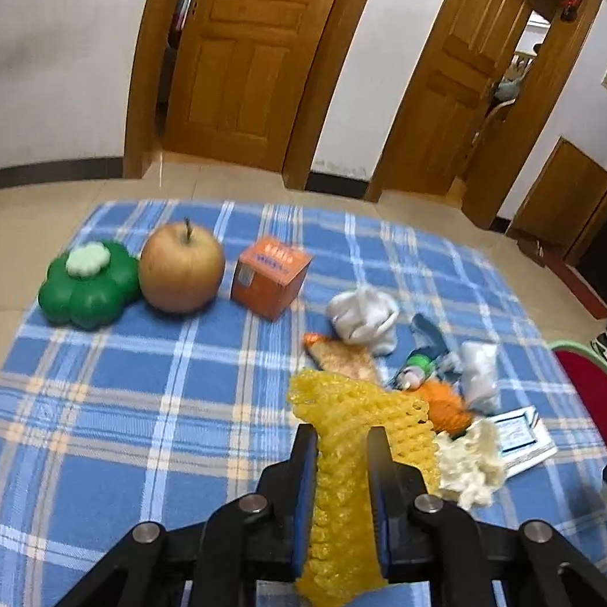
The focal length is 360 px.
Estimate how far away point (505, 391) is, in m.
0.31
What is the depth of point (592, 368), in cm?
46.6
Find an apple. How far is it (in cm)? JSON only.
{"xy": [181, 263], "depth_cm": 22.2}
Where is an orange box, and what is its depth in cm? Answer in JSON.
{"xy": [271, 270], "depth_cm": 25.6}
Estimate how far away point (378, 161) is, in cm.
177.3
